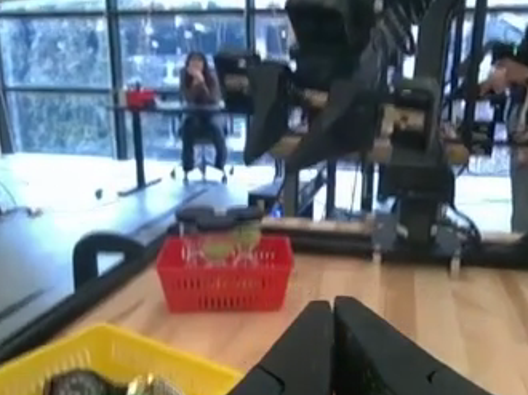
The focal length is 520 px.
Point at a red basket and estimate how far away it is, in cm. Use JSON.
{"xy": [244, 287], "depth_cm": 56.3}
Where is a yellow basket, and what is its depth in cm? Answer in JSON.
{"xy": [109, 351], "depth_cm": 42.2}
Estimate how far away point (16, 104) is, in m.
5.050
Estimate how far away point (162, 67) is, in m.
4.738
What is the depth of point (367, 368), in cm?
7.6
